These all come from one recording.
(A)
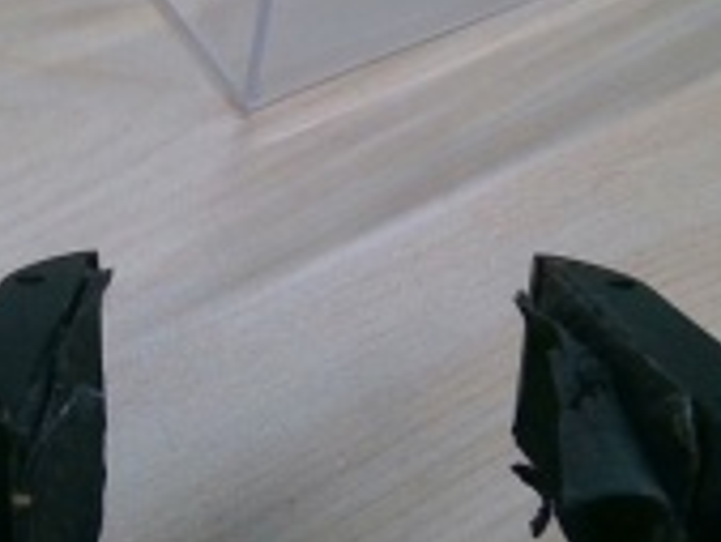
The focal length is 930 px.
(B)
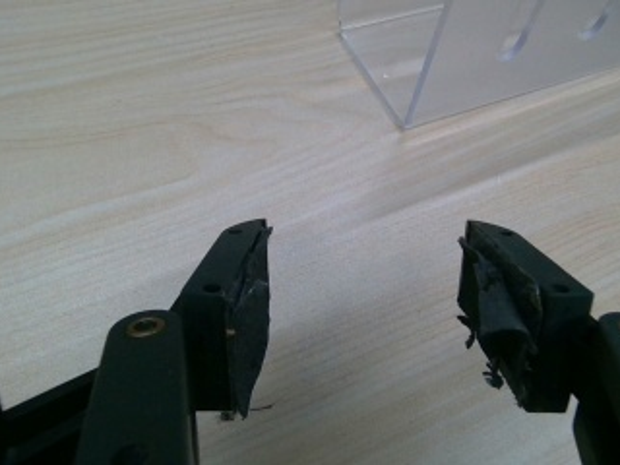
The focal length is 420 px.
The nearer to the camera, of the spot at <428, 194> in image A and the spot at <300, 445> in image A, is the spot at <300, 445> in image A.
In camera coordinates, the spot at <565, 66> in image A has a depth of eight inches.
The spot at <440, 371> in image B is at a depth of five inches.
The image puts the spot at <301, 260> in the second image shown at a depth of six inches.
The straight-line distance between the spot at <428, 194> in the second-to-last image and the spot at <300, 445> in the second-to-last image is two inches.
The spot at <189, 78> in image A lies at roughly seven inches from the camera.
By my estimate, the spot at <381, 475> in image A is six inches from the camera.
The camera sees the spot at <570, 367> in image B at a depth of three inches.
